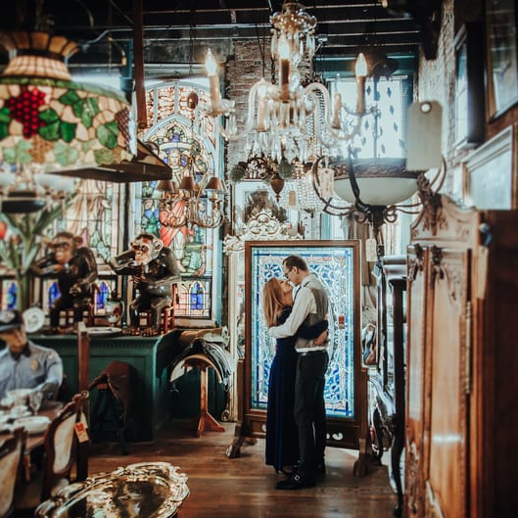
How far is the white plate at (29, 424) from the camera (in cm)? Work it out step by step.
Edges: (13, 425), (50, 422)
Physical span ≈ 17.9 cm
Apparent span = √((50 - 13)² + (425 - 422)²) = 37 px
Focal length ≈ 560 px
Distance from the camera = focal length × physical span / apparent span = 560 × 17.9 / 37 = 270.9 cm
